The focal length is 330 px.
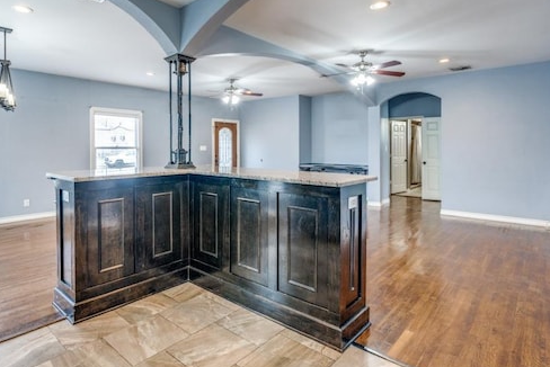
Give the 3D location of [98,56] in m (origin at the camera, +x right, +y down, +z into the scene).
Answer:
(-2.68, -1.93, 4.70)

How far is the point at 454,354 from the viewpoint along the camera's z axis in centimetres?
226

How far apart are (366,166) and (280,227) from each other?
583 centimetres

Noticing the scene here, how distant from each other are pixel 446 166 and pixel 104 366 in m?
6.51

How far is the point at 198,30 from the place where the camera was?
3.00 metres

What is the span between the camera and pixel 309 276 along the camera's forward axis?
2416 mm

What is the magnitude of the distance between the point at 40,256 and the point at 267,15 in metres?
3.87

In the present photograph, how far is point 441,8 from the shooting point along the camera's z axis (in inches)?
135

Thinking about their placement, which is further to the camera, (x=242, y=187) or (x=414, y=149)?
(x=414, y=149)

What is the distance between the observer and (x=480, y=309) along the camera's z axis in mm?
2889

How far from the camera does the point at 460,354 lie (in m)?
2.26

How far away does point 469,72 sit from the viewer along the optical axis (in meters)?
6.25

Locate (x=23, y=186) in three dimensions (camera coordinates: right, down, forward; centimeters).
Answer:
(-447, 5, 550)

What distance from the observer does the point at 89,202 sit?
8.06ft

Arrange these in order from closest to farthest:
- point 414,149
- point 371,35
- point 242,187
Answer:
point 242,187, point 371,35, point 414,149

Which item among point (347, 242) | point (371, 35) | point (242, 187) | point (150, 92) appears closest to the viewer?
point (347, 242)

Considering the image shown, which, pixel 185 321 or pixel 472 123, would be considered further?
pixel 472 123

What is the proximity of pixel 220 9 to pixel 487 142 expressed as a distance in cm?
549

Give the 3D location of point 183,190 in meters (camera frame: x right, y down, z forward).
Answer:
(-0.90, 0.07, 3.15)

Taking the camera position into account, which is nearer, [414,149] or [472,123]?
[472,123]

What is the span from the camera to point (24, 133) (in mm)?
5398

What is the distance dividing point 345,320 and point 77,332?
73.8 inches

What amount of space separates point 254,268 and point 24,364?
5.27ft
